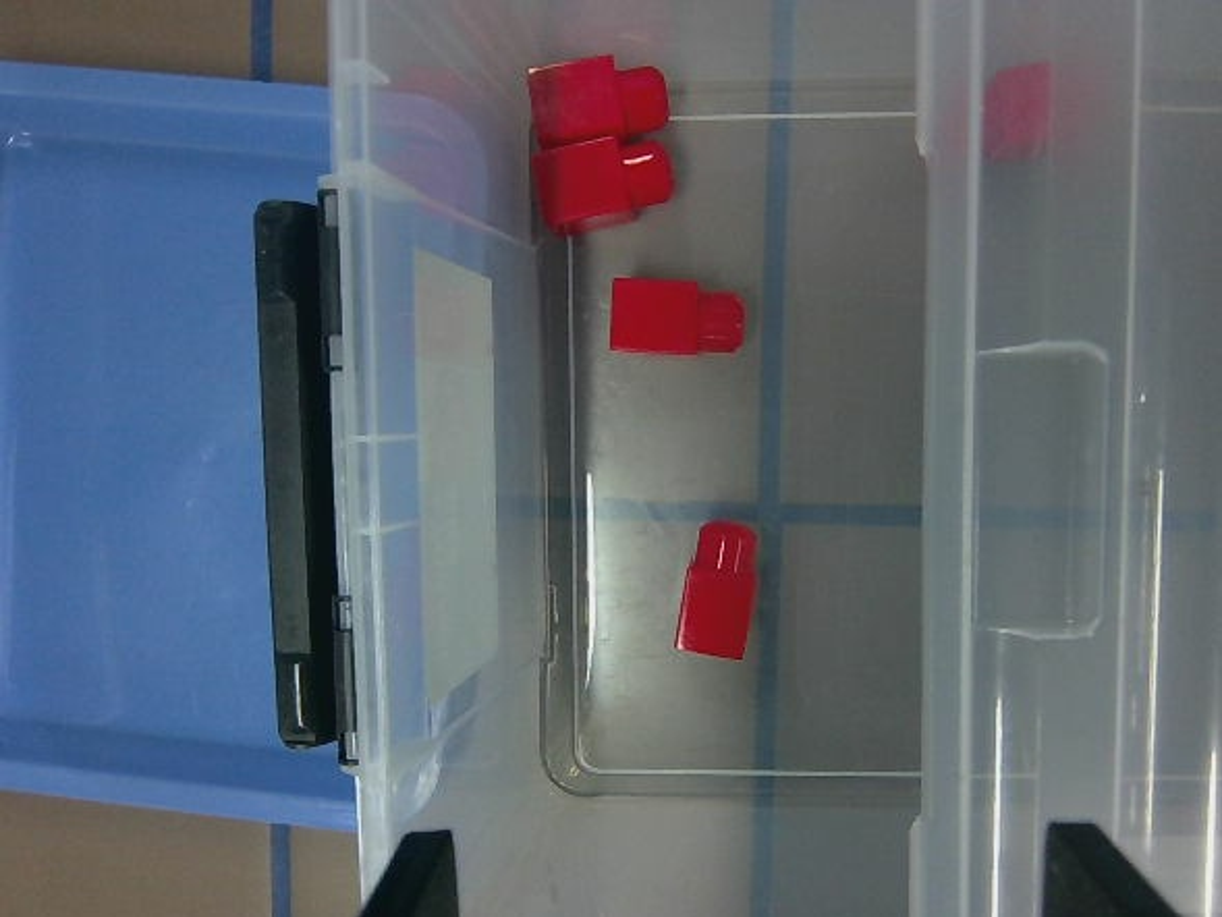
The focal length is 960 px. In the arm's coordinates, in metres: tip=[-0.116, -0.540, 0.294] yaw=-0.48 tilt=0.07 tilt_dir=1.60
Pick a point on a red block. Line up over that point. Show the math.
Red block: at (720, 575)
Where the gripper would land: (723, 602)
Gap right in the picture ~ 0.000 m
Gap up in the picture ~ 0.011 m
Picture right, in the arm's axes = (cos(yaw), sin(yaw)) = (cos(-0.48), sin(-0.48)) = (0.887, -0.462)
Picture up, in the arm's axes = (-sin(yaw), cos(yaw)) = (0.462, 0.887)
Move = gap right * picture right + gap up * picture up = 0.000 * (0.887, -0.462) + 0.011 * (0.462, 0.887) = (0.005, 0.010) m
Goal = tip + move = (-0.116, -0.540) + (0.005, 0.010) = (-0.111, -0.530) m
Distance to move = sqrt(0.005**2 + 0.010**2) = 0.011 m
Lined up before moving (within 0.02 m)? 0.011 < 0.02, so yes
